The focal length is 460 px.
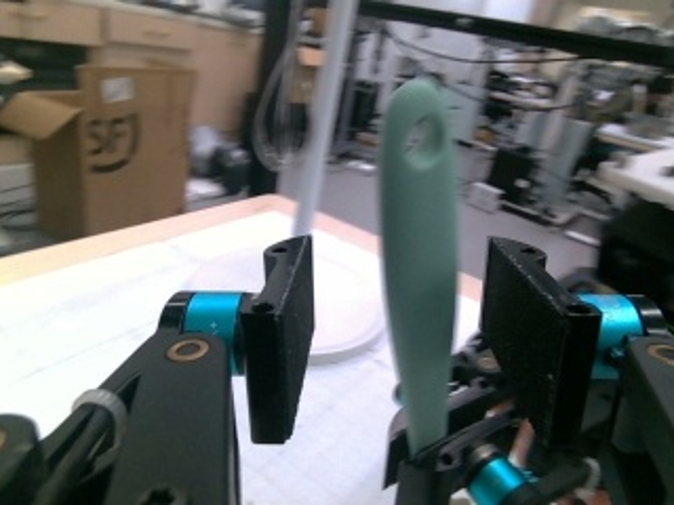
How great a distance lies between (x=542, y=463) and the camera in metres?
0.135

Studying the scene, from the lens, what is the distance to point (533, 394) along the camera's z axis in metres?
0.079

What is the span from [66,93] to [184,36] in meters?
1.424

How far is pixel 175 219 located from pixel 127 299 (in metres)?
0.221

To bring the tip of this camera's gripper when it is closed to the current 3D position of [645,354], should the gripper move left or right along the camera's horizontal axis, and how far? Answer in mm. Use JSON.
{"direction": "right", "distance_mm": 30}

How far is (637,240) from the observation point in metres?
0.143

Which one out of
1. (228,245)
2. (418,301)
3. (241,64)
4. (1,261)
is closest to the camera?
(418,301)

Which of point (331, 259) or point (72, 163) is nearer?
point (331, 259)

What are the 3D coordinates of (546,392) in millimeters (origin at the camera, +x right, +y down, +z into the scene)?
(35, 23, 74)

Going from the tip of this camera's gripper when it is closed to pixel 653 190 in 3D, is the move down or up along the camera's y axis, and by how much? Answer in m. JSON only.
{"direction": "up", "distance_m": 0.027}

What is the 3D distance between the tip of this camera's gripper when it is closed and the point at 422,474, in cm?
5.7

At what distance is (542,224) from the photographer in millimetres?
2946

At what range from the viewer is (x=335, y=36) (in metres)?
0.380

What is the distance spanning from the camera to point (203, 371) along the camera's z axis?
6.8cm

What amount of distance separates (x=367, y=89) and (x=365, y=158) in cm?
63.5

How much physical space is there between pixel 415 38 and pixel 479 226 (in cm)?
252.2

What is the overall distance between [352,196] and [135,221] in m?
1.329

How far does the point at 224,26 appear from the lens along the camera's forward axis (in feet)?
10.079

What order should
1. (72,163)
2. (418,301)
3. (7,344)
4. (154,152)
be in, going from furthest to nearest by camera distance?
(154,152) > (72,163) > (7,344) > (418,301)

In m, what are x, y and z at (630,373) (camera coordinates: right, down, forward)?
(0.042, 0.017, 0.063)

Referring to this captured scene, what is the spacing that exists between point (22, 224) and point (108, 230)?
0.438 metres

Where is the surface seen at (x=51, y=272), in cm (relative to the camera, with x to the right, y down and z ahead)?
(-28.6, 2.0, 46.8)

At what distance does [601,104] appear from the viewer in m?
3.016

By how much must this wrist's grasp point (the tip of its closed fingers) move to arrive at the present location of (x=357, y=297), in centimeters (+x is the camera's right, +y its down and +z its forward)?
(0.8, 4.2, 38.4)

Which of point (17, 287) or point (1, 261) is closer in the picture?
point (17, 287)

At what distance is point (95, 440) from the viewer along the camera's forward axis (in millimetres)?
63

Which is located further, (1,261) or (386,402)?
(1,261)
